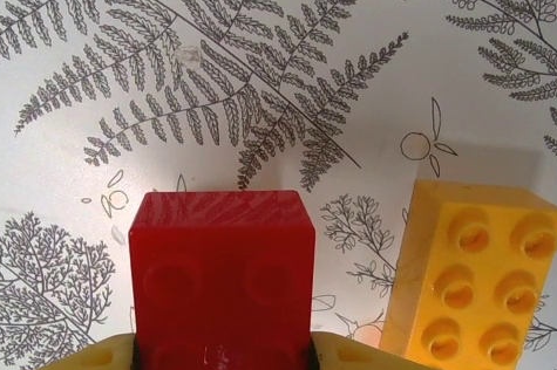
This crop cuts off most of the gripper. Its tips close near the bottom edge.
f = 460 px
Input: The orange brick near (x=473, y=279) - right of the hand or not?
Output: yes
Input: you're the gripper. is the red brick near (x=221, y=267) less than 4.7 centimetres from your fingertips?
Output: yes
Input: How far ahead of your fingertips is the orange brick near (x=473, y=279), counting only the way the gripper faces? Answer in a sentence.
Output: The gripper's remaining advance to be level with the orange brick near (x=473, y=279) is 2.7 centimetres.
